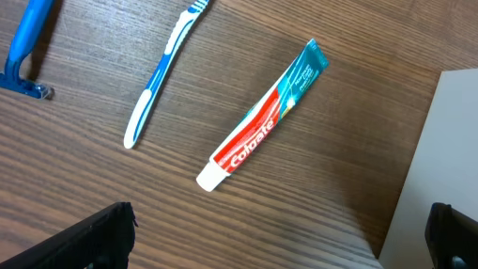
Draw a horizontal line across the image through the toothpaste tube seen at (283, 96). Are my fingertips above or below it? Below
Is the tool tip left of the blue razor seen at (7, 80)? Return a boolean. False
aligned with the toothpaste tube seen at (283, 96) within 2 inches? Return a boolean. True
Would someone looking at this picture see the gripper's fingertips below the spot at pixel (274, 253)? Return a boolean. False
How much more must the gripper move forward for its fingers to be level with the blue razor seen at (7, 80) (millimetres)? 130
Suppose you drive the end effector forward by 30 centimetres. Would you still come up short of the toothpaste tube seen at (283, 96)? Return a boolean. False
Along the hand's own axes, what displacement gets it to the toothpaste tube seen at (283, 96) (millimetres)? right by 1, then down by 22, then forward by 146
